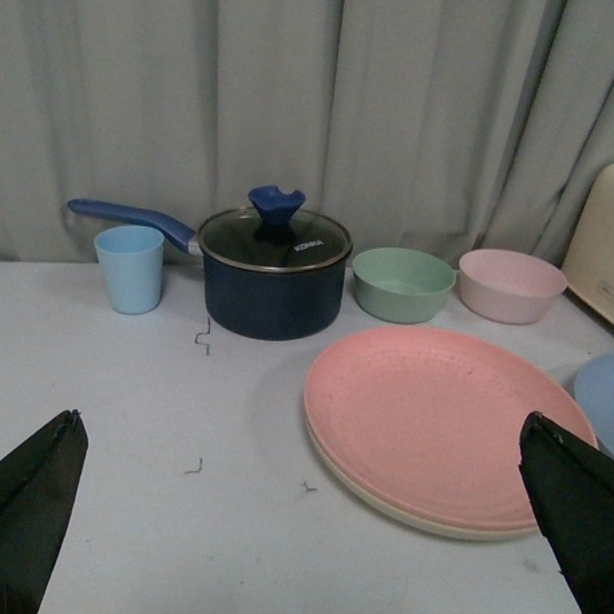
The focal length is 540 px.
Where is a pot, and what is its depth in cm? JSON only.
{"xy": [294, 242], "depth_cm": 56.1}
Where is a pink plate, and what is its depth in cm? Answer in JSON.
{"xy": [418, 410], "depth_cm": 46.9}
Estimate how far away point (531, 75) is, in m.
0.584
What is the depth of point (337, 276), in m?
0.562
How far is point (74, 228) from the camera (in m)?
0.676
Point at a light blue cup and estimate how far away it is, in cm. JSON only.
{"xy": [129, 249], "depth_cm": 61.9}
